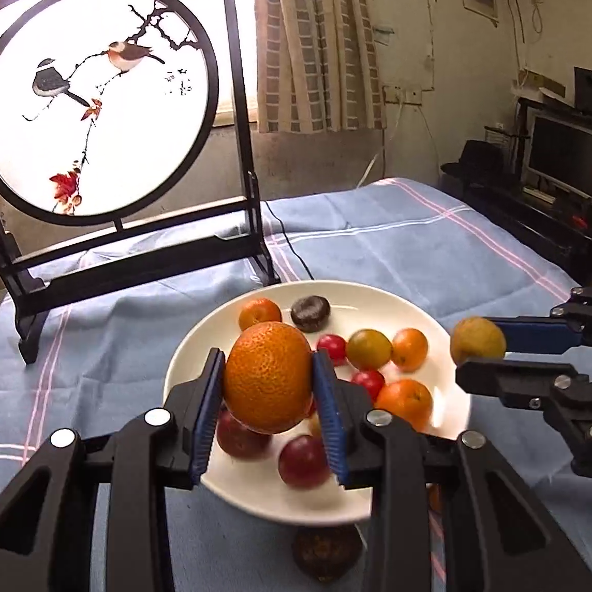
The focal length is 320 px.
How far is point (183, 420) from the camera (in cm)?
8.0
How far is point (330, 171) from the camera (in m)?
1.125
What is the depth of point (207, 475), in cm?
18.0
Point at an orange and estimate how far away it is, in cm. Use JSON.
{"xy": [267, 379], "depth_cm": 10.4}
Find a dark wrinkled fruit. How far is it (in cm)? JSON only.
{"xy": [310, 311], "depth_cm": 32.3}
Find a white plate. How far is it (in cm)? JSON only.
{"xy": [252, 486], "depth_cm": 18.7}
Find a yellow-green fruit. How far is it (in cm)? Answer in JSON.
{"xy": [474, 337], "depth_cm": 13.1}
